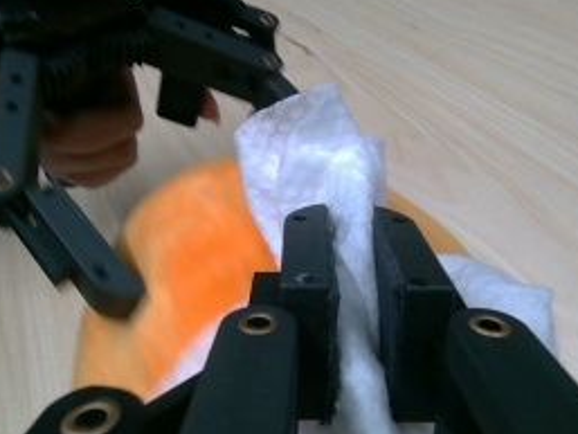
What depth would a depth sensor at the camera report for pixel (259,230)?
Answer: The camera is 0.112 meters from pixel (259,230).
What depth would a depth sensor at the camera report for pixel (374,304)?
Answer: The camera is 0.090 meters from pixel (374,304).
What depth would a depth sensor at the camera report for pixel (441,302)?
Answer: The camera is 0.073 meters from pixel (441,302).
